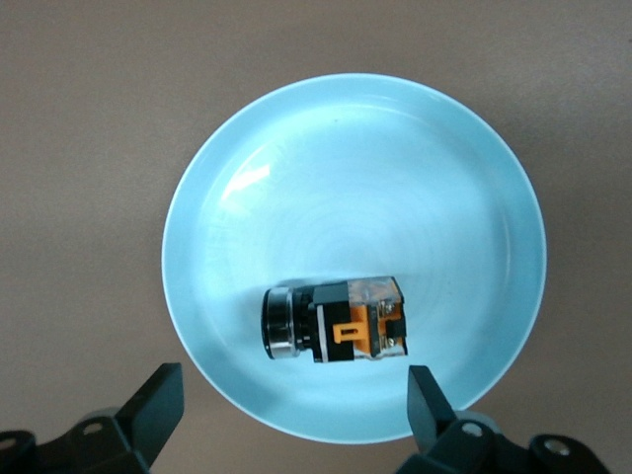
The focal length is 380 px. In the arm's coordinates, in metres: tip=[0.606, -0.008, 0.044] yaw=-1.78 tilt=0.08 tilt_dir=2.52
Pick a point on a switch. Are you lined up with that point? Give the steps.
Switch: pixel (336, 322)
Where the gripper would land: (299, 363)
Offset right in the image ≈ 0.018 m
Offset up in the image ≈ 0.022 m
Image right, in the arm's axes = (cos(yaw), sin(yaw)) = (cos(-1.78), sin(-1.78)) = (-0.208, -0.978)
Image up, in the arm's axes = (-sin(yaw), cos(yaw)) = (0.978, -0.208)
Move = offset right × image right + offset up × image up = 0.018 × (-0.208, -0.978) + 0.022 × (0.978, -0.208) = (0.018, -0.022) m
New position = tip + move = (0.606, -0.008) + (0.018, -0.022) = (0.624, -0.030) m
Length of the move = √(0.018² + (-0.022)²) = 0.028 m
Lined up (within 0.02 m)? 0.028 ≥ 0.02, so no
